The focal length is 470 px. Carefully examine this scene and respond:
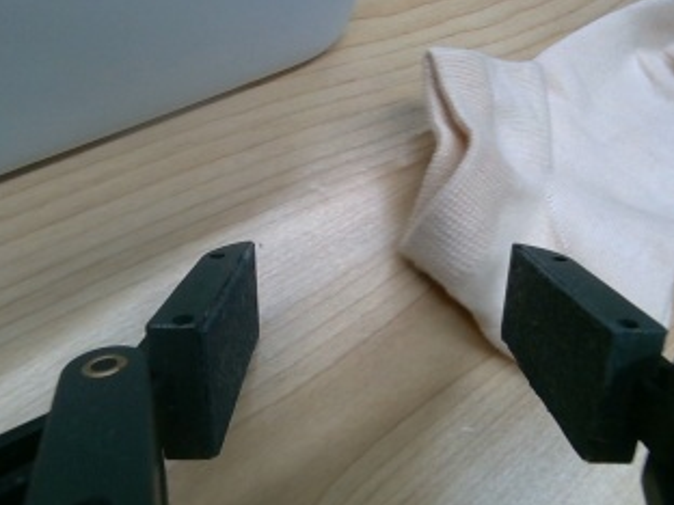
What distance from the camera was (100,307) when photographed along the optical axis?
105mm

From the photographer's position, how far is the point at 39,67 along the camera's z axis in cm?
9.6

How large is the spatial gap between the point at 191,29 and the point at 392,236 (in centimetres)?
7.3

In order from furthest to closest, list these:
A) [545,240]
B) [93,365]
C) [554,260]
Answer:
[545,240] > [554,260] > [93,365]

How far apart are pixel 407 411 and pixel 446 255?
3.7 cm

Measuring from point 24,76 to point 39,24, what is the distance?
0.01m

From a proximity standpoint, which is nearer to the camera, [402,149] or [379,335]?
[379,335]

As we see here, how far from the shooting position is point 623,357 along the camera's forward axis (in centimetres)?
6.2

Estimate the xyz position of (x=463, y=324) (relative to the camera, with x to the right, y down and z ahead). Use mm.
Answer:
(33, 19, 122)

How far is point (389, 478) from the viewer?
9.9 cm

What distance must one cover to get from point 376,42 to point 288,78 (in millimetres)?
42

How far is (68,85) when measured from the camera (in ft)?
0.34

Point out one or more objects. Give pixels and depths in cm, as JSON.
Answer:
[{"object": "blurred wall", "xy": [74, 78], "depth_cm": 10.4}]

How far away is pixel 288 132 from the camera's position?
14.3 cm

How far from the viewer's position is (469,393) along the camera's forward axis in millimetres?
112

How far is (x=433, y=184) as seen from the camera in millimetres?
112

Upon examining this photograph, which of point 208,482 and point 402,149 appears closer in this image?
point 208,482

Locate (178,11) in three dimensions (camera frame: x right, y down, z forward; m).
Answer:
(-0.036, -0.055, 0.107)
